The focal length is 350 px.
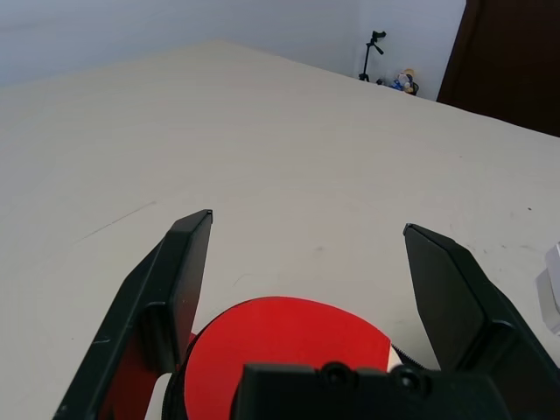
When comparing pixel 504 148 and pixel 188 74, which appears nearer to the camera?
pixel 504 148

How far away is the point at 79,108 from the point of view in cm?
64.0

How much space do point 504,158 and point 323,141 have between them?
0.274 metres

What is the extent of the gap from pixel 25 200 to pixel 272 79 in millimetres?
526

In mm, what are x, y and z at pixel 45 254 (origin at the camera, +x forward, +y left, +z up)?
(361, 245, -45)

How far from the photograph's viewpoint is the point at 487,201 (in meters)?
0.439

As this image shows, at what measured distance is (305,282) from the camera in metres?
0.343

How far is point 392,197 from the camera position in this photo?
44.3 cm

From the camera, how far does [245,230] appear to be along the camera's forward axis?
15.53 inches

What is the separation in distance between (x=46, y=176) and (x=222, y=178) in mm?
243

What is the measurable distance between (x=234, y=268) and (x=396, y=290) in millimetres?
163

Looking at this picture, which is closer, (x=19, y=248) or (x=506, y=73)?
(x=19, y=248)

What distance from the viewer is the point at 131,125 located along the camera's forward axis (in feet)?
1.930

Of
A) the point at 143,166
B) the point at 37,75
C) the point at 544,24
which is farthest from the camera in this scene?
the point at 544,24

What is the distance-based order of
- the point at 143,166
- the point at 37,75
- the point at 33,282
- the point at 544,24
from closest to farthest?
the point at 33,282, the point at 143,166, the point at 37,75, the point at 544,24

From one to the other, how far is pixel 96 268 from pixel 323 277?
0.227 metres

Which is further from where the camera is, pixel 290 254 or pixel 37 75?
pixel 37 75

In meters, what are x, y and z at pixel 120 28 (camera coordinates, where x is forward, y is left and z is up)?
(0.809, 0.375, 0.433)

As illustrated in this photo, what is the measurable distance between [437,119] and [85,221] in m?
0.577

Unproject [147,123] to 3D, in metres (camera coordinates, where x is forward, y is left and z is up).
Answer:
(0.591, 0.226, 0.151)

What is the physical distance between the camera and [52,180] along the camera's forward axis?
464 mm

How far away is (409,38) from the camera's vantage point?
1481 millimetres

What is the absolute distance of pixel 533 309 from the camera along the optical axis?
1.062ft
